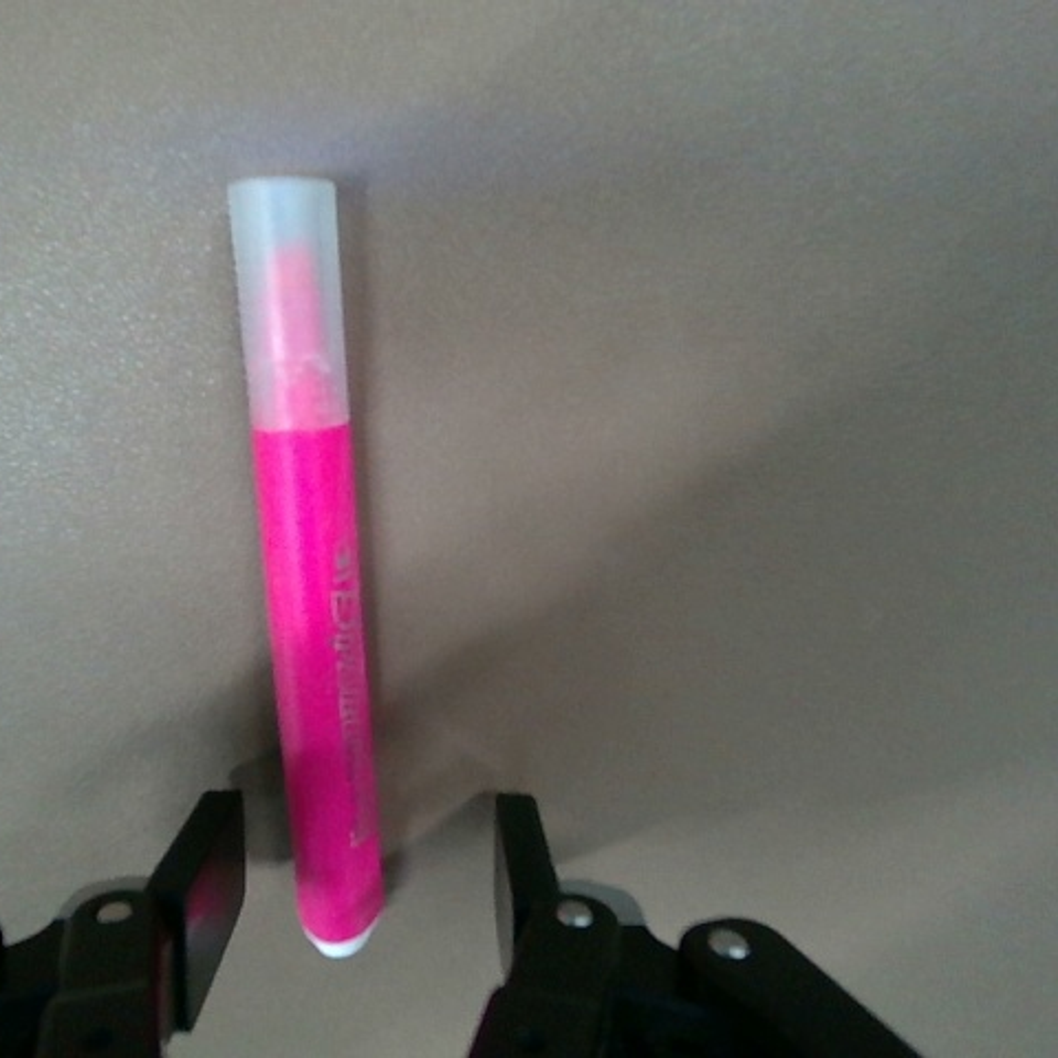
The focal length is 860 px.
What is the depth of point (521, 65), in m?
0.123
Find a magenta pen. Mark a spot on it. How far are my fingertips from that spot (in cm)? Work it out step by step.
Where the fingertips would meet: at (374, 843), depth ≈ 16.4 cm
Magenta pen: at (281, 214), depth ≈ 12.0 cm
Ahead = object depth - fingertip depth = 12.0 - 16.4 = -4.4 cm
Right of the fingertips ≈ -1.0 cm
Down from the fingertips ≈ -10.4 cm
Distance = √(ahead² + right² + down²) = √((-4.4)² + (-1.0)² + (-10.4)²) = 11.3 cm
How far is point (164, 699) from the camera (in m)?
0.152
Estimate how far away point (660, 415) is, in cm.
13.8
